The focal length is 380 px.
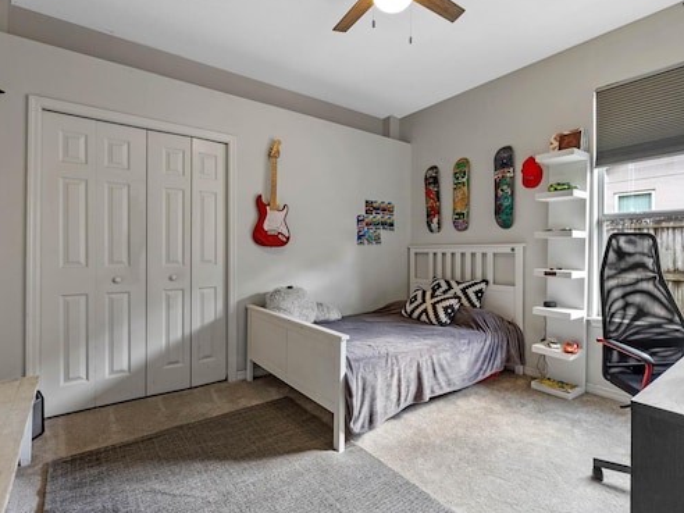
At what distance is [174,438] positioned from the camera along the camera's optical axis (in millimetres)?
2257

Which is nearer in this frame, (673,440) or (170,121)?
(673,440)

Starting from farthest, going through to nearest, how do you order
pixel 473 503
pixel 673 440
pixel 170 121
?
pixel 170 121
pixel 473 503
pixel 673 440

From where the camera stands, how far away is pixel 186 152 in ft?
9.99

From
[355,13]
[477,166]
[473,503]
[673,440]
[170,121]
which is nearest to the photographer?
[673,440]

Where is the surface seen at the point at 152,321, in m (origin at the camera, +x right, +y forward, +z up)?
(-1.37, 2.94, -0.48)

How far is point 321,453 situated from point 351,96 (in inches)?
128

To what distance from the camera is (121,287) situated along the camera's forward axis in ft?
9.25

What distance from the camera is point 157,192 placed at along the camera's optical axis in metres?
2.94

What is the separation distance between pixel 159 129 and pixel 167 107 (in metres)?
0.18

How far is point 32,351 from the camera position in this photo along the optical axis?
254 centimetres

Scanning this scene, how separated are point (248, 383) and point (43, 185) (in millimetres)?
1941

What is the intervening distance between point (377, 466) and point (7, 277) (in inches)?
95.6

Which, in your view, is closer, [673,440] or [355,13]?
[673,440]

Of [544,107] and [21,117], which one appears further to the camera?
[544,107]

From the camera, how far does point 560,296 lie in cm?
285

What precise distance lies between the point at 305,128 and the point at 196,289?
172 centimetres

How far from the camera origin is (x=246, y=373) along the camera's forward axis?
10.7 feet

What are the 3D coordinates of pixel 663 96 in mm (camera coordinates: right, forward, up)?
(2155, 2330, 1069)

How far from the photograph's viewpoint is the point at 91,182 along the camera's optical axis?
8.87ft

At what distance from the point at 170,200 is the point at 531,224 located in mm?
2908

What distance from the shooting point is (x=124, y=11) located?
8.67 ft

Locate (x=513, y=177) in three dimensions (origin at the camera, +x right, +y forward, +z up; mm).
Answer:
(1529, 3216, 702)
